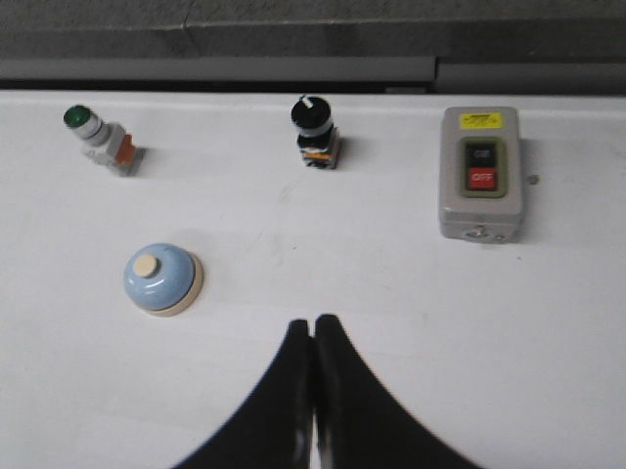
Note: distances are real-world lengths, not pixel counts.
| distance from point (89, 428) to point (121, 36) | 34.6 cm. |
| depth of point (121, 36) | 46.0 cm. |
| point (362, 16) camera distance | 40.0 cm. |
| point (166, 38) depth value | 45.0 cm. |
